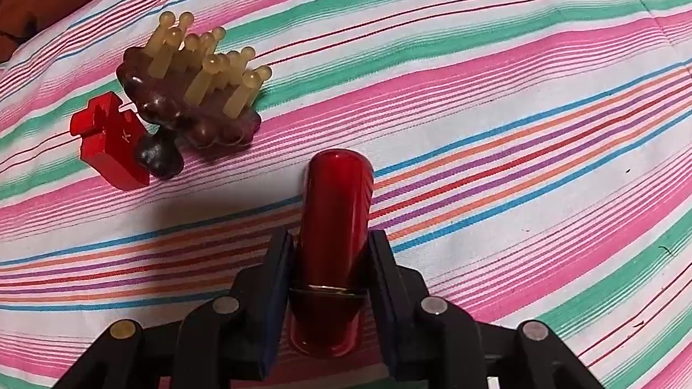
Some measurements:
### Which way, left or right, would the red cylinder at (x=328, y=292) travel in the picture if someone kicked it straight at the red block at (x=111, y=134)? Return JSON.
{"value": "left"}

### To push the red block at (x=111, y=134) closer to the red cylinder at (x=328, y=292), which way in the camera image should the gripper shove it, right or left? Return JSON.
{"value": "right"}

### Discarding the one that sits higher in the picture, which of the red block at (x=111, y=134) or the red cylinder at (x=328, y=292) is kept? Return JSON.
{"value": "the red cylinder"}

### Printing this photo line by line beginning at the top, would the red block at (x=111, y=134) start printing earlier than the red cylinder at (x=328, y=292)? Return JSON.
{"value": "yes"}

